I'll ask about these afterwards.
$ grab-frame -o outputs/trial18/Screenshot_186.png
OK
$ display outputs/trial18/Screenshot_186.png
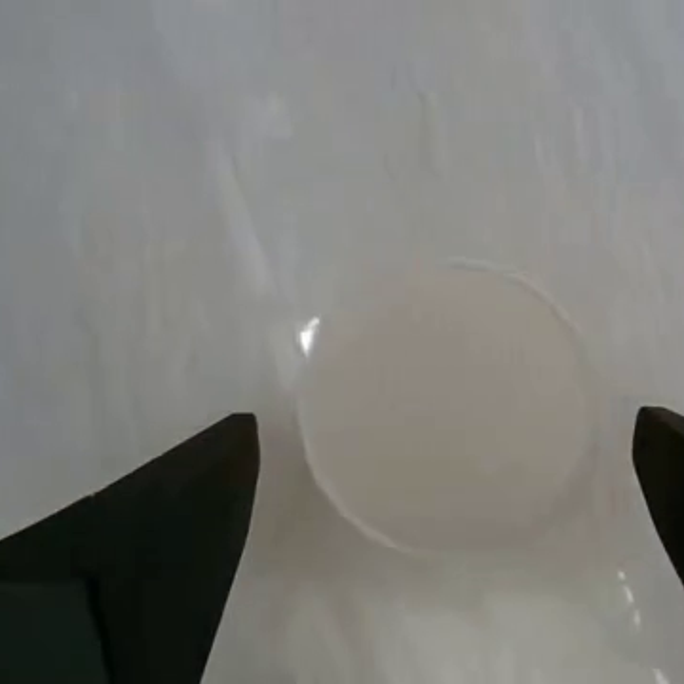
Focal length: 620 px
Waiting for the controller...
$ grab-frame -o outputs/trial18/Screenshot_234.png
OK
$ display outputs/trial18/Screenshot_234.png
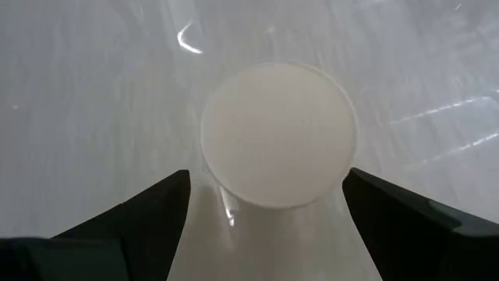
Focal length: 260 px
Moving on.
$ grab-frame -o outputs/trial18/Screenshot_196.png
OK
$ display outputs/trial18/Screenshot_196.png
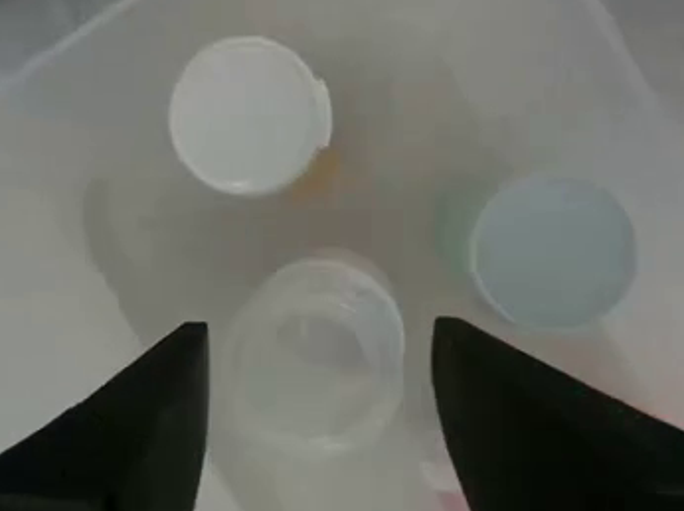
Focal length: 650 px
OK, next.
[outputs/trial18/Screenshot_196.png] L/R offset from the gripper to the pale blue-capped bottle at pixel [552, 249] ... Right 3 cm
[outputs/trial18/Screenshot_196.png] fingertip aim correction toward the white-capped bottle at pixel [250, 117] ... Left 1 cm and up 4 cm
